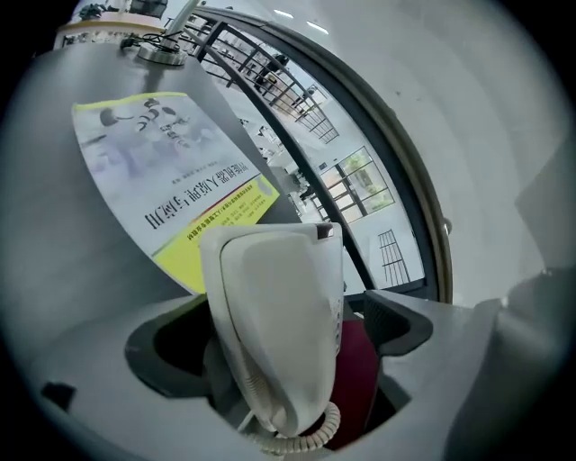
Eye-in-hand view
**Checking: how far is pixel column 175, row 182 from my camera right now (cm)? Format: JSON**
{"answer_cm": 10}

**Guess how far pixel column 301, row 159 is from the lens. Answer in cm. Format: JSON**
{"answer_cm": 34}

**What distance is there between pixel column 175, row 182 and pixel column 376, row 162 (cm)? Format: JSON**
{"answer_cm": 773}

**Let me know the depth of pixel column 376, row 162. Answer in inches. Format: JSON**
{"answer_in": 220}

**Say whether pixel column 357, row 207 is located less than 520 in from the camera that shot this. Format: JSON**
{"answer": true}

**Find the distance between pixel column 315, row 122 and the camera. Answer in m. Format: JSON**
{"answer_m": 4.44}

